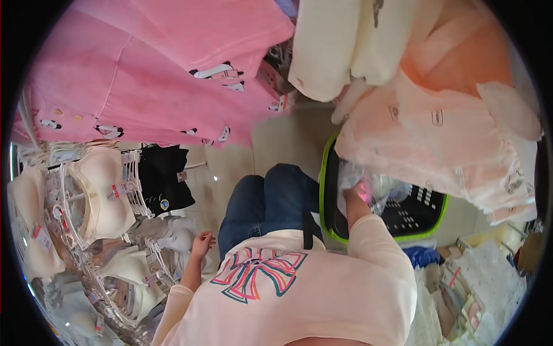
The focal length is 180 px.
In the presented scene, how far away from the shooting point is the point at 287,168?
2.097ft

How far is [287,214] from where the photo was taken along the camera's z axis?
0.502m

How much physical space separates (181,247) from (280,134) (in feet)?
2.513

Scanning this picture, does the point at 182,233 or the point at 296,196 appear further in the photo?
the point at 182,233

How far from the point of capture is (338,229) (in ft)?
1.814

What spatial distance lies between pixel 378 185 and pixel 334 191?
1.026 ft

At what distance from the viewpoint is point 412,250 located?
79.5 cm

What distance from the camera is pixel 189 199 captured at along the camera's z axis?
2.579 feet

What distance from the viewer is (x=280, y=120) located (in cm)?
88.2

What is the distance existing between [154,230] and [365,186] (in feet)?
3.380

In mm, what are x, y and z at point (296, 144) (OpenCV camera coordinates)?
(96, -191, 930)

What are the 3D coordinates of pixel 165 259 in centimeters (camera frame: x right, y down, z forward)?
(-60.8, 42.8, 73.6)

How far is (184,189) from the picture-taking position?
2.519 feet

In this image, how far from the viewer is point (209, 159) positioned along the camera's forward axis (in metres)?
1.109

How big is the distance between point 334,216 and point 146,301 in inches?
31.96

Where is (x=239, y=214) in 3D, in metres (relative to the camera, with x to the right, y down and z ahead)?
(-0.124, 0.108, 0.542)

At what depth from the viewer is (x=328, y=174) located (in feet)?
1.736

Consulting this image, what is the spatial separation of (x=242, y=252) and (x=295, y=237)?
155 mm

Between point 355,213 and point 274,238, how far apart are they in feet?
0.738
